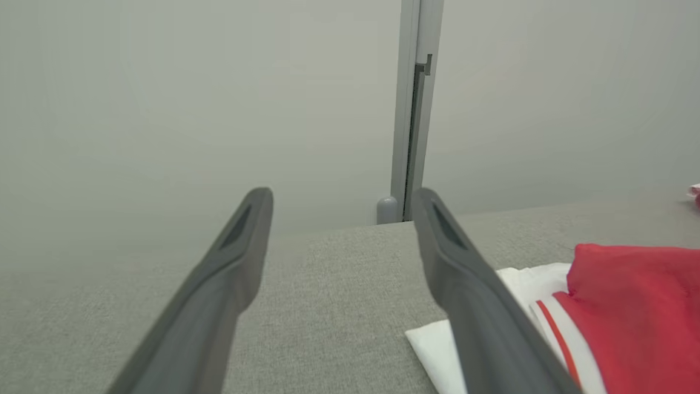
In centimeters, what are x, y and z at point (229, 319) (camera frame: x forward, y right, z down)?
(7.4, -2.4, 2.4)

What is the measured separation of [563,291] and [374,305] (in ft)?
0.435

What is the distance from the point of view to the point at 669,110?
2.287 ft

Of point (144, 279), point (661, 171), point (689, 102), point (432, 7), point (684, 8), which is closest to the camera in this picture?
point (144, 279)

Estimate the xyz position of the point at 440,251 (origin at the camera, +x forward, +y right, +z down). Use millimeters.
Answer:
(81, 20, 12)

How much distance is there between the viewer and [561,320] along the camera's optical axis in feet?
0.689

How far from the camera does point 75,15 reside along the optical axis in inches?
18.18

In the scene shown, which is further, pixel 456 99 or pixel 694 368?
pixel 456 99

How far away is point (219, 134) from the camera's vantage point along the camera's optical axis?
0.574 metres

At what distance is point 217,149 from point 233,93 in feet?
0.321

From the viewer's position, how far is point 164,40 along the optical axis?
1.626 ft

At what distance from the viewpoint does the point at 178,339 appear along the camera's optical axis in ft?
0.206

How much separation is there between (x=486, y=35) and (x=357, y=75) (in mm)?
223

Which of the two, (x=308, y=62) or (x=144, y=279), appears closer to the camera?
(x=144, y=279)

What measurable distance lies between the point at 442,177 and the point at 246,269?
25.43 inches

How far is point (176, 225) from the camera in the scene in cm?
64.0

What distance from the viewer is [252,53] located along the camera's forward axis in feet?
1.717
